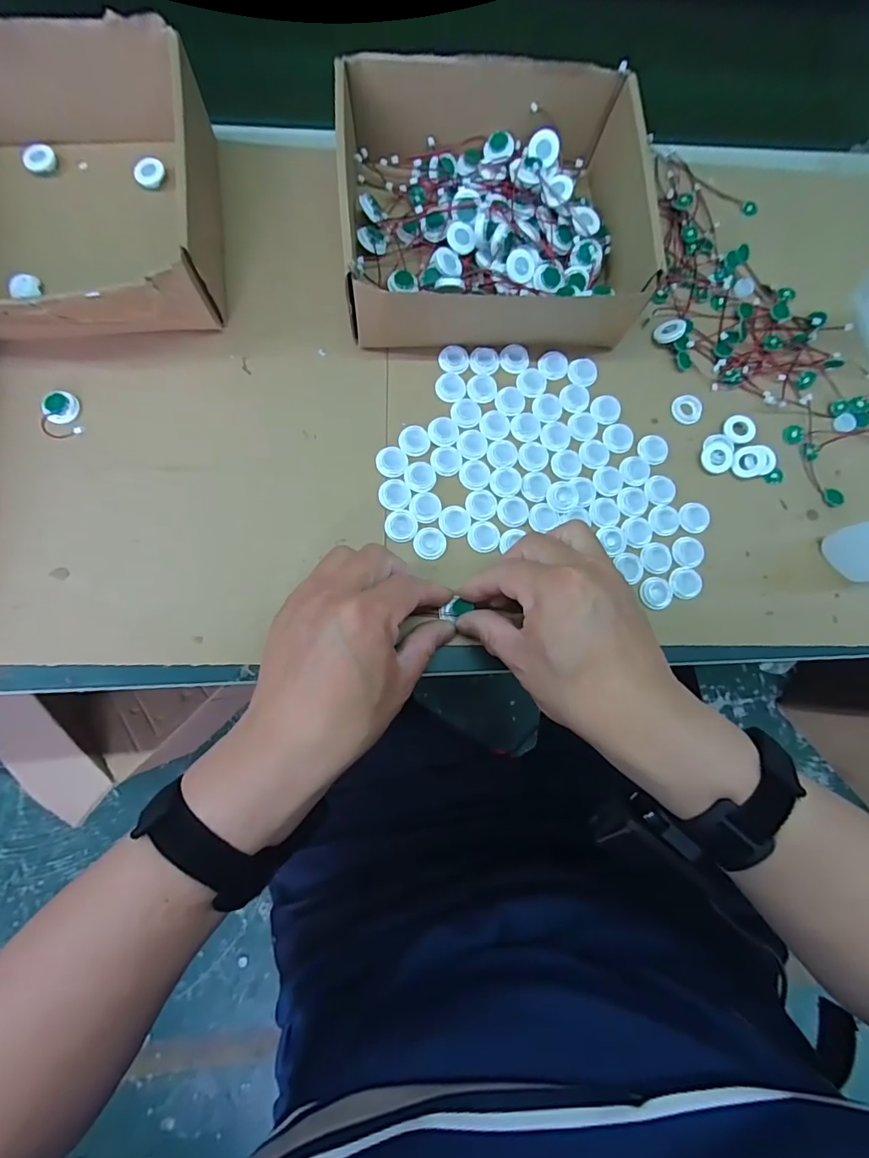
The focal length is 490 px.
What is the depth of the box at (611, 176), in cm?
36.0
